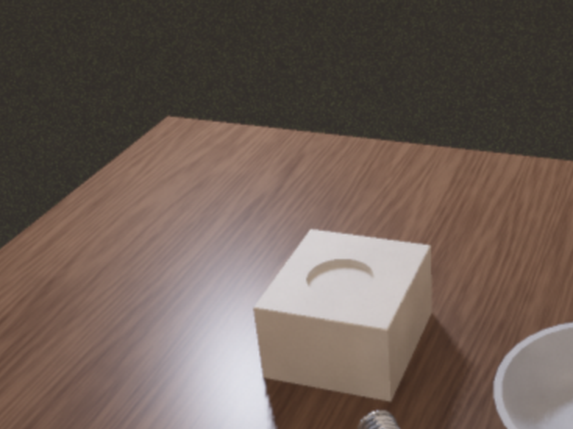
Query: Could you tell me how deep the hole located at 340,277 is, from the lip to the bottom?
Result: ~0.3 centimetres
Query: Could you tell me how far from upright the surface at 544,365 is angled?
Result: ~42 deg
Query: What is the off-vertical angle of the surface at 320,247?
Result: ~90 deg
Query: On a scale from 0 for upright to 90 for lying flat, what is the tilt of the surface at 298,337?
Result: ~0 deg
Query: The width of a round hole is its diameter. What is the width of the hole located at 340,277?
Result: ~3.0 centimetres
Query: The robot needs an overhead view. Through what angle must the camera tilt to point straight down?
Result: ~60 deg
